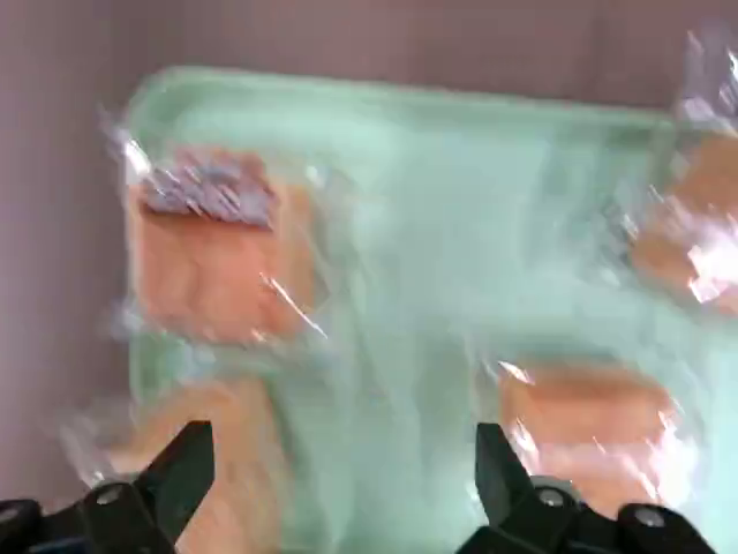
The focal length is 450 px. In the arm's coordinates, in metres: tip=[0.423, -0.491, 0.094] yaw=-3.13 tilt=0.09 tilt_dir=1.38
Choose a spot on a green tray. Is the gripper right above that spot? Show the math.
Green tray: pixel (403, 231)
Spot straight below the gripper: (361, 339)
Error right in the picture ≈ 0.022 m
Error up in the picture ≈ 0.060 m
Picture right, in the arm's axes = (cos(yaw), sin(yaw)) = (cos(-3.13), sin(-3.13)) = (-1.000, -0.012)
Picture up, in the arm's axes = (-sin(yaw), cos(yaw)) = (0.012, -1.000)
Move = error right * picture right + error up * picture up = 0.022 * (-1.000, -0.012) + 0.060 * (0.012, -1.000) = (-0.021, -0.060) m
New position = tip + move = (0.423, -0.491) + (-0.021, -0.060) = (0.402, -0.551) m
Distance to move = sqrt((-0.021)^2 + (-0.060)^2) = 0.064 m
Lined up (within 0.02 m)? 0.064 >= 0.02, so no
